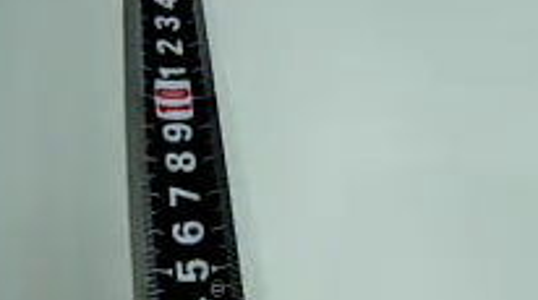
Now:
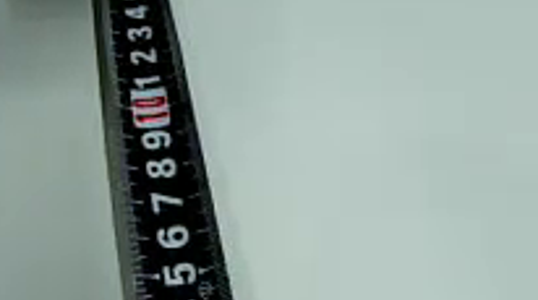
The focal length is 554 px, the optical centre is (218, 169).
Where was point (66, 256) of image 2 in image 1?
[73, 71]
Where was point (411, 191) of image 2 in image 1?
[374, 43]
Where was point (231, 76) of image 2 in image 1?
out of view
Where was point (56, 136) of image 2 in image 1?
out of view
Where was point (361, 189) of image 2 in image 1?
[330, 37]
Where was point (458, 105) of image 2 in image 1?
out of view
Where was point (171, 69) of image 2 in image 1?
out of view
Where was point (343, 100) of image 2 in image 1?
out of view
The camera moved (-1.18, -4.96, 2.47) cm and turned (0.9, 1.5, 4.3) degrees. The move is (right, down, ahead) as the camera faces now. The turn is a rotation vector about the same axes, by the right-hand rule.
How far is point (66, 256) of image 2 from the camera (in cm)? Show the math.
Same point in image 1: (73, 71)
Lens distortion: too large to triangulate
Depth ≈ 14.8 cm
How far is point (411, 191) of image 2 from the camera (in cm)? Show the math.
Same point in image 1: (374, 43)
Lens distortion: too large to triangulate
Depth ≈ 15.5 cm
